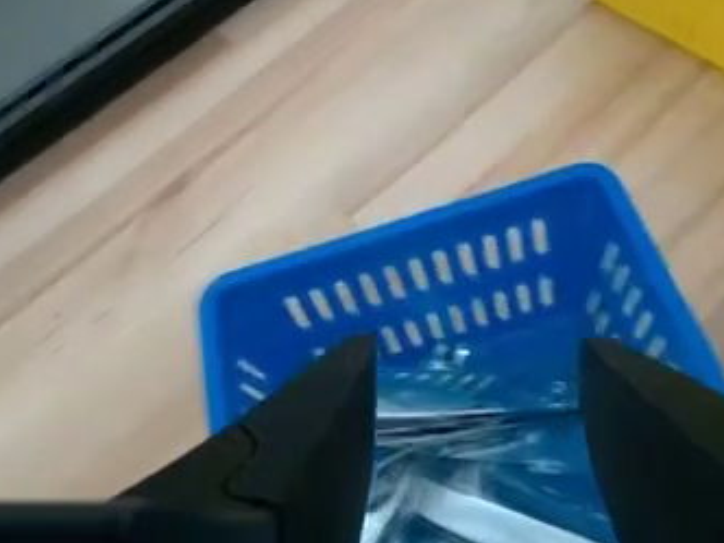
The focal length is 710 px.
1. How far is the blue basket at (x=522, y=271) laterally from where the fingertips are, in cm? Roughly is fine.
Right: 2 cm
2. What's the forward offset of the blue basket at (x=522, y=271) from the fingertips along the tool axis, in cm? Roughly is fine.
About 9 cm
